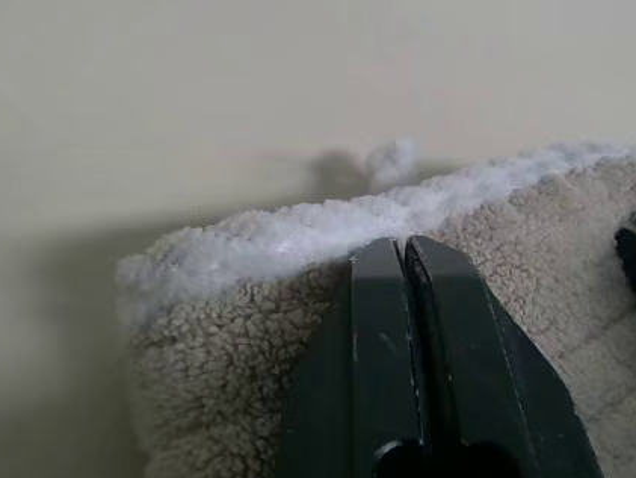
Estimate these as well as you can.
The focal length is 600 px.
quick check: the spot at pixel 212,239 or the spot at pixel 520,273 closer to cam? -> The spot at pixel 212,239
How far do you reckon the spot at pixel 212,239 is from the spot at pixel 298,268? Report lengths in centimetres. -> Roughly 1.4cm
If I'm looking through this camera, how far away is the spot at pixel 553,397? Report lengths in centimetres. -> Roughly 6.4cm
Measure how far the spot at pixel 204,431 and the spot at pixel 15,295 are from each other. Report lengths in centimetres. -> Roughly 3.6cm
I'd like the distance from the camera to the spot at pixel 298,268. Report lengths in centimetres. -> Roughly 9.3cm
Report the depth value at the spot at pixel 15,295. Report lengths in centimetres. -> Roughly 8.7cm
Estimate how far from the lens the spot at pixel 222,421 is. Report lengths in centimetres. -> Roughly 7.6cm
